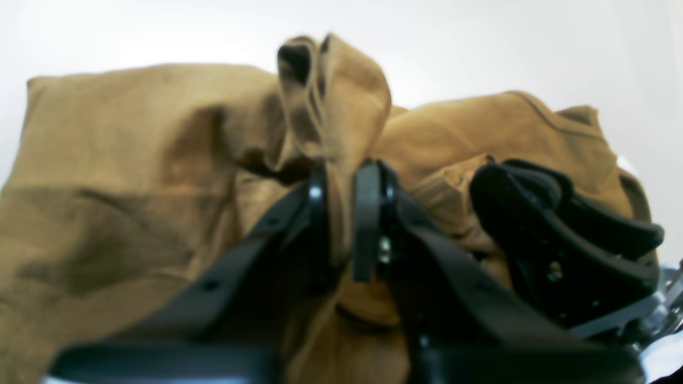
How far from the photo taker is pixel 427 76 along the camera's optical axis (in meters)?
0.198

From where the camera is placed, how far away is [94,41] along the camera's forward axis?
16.1 cm

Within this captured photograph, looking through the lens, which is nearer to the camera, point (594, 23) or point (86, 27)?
point (86, 27)

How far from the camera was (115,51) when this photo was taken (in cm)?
16.2

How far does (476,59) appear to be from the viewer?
0.206 m

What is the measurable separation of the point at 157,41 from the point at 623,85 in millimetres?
335

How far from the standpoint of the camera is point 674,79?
0.779 ft

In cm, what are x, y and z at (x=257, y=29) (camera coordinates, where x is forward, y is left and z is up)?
(18.0, 5.6, 10.3)

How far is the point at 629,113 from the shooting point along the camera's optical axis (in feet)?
0.734

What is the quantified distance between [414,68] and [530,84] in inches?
3.54

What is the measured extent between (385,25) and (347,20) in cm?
2.6

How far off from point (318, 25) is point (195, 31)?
75 millimetres

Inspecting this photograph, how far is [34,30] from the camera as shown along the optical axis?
0.156 metres

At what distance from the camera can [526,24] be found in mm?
218

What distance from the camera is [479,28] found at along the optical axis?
8.26 inches

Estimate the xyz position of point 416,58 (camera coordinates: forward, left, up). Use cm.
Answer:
(19.8, -4.7, 9.4)

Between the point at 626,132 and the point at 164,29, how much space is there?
33.1 cm

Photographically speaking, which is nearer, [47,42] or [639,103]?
[47,42]

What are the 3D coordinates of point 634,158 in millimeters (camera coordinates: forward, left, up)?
(219, -220, 28)

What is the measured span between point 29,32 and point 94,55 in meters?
0.036

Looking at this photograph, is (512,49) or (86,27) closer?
(86,27)
